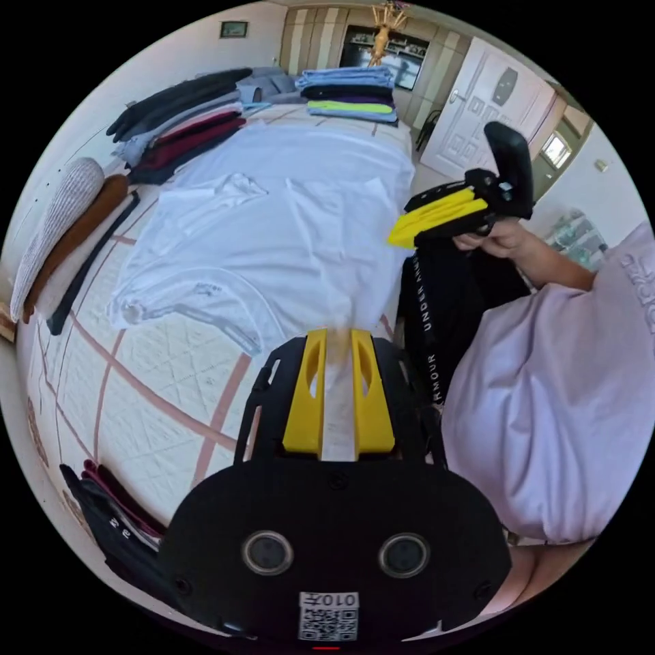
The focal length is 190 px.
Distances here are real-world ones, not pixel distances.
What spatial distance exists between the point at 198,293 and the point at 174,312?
0.048 meters

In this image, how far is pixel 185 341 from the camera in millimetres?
215

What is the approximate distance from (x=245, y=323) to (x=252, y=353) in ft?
0.133

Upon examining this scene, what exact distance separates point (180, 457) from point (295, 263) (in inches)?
12.41

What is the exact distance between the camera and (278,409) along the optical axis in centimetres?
7.3

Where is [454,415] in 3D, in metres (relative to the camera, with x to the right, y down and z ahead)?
(0.226, 0.146, 0.283)

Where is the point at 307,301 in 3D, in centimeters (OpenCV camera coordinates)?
(-2.9, -4.5, 25.5)

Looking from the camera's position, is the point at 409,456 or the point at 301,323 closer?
the point at 409,456

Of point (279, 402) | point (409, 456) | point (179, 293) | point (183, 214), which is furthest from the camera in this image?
point (183, 214)

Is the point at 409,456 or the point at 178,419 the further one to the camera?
the point at 178,419

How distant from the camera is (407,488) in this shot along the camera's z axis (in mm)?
43

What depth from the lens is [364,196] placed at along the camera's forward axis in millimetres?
333

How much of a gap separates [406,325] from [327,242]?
273 mm

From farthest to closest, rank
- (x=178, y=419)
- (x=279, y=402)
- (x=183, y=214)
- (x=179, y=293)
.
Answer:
(x=183, y=214) → (x=179, y=293) → (x=178, y=419) → (x=279, y=402)

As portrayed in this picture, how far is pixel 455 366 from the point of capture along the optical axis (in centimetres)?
33.6

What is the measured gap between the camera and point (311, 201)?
303 millimetres

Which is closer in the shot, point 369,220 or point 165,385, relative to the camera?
point 165,385

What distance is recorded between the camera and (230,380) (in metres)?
0.211

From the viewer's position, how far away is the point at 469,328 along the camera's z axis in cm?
34.8

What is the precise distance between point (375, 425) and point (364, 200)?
405mm

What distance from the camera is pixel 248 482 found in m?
0.044

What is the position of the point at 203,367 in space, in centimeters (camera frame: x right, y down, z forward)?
(-15.8, 4.1, 21.0)

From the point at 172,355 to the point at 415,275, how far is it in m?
0.515
